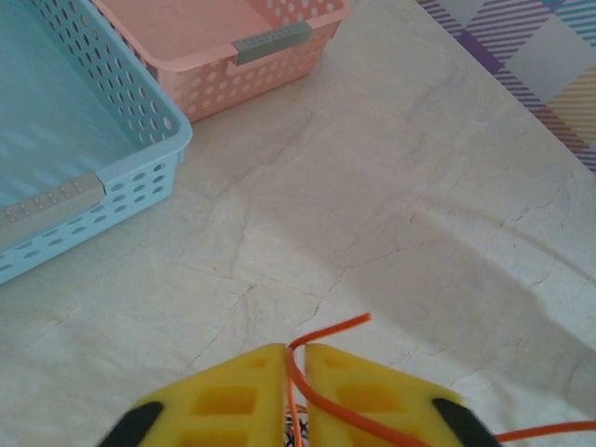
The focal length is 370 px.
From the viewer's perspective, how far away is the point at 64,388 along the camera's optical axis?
217 millimetres

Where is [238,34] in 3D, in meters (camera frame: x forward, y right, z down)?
(0.396, -0.059, -0.207)

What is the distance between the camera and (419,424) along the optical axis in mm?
58

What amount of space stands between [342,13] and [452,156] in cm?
19.8

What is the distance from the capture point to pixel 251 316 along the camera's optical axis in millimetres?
270

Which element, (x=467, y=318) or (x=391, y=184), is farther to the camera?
(x=391, y=184)

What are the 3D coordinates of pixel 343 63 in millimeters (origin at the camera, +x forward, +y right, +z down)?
(433, 60, -192)

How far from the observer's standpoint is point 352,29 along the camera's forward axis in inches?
18.55

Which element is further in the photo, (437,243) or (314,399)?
(437,243)

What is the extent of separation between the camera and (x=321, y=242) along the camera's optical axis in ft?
1.03

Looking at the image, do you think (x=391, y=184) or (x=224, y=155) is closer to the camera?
(x=224, y=155)

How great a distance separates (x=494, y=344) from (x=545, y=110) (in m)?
0.43

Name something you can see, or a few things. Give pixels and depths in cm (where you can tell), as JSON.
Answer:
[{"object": "blue basket", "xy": [141, 182], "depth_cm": 23.8}, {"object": "pink basket", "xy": [252, 78], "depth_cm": 32.8}, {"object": "orange cable", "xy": [331, 330]}]

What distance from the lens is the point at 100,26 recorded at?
243 millimetres

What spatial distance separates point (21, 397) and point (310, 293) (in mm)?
195

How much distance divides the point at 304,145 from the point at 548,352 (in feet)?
0.97

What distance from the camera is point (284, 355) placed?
0.273ft

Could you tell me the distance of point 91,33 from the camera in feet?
0.84
